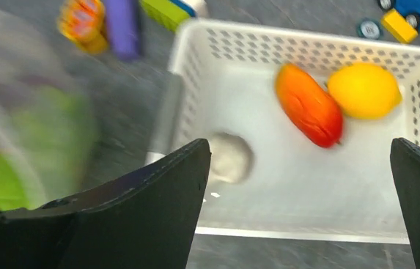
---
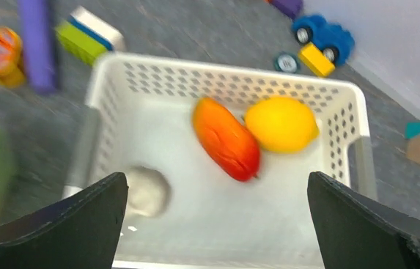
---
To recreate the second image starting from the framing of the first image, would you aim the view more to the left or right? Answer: Right.
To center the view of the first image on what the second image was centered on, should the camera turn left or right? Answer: Right.
